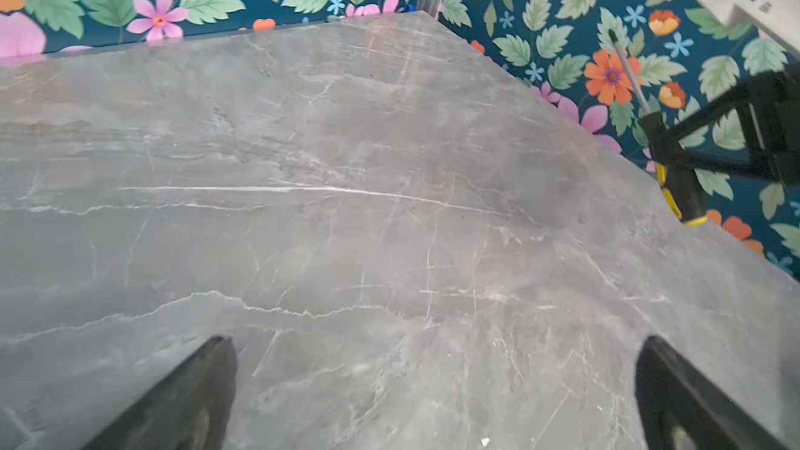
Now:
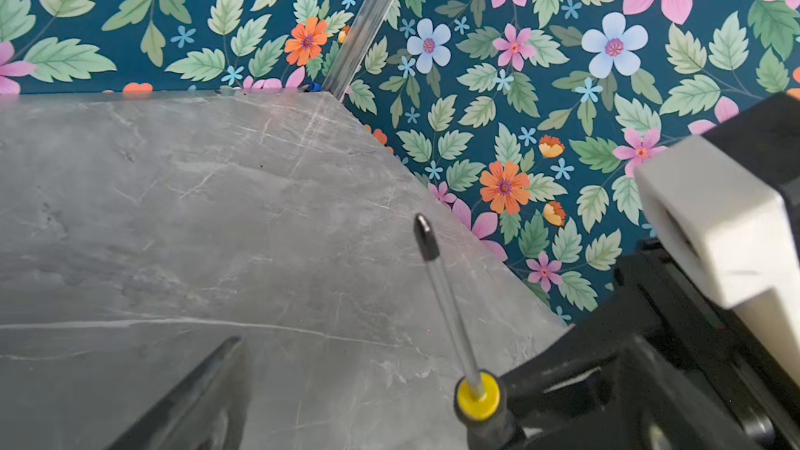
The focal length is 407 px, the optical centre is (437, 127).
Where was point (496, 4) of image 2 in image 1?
out of view
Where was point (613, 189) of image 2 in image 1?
[744, 57]
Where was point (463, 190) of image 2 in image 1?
[568, 87]
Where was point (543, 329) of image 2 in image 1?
[664, 208]
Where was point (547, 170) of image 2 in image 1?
[660, 49]
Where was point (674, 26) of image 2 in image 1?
out of view
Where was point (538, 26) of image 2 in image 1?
out of view
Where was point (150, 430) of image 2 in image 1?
on the gripper
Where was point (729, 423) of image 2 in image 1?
on the gripper
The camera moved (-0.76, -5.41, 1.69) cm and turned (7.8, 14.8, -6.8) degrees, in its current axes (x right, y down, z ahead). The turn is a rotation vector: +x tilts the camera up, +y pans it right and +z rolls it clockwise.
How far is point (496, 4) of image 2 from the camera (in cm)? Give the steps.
Match in image 1: out of view, so can't triangulate
Depth by eye ≈ 65.7 cm
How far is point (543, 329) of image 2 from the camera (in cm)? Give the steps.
Match in image 1: (664, 208)
Lens distortion: small, but non-square pixels can throw off triangulation
Depth by eye ≈ 55.0 cm
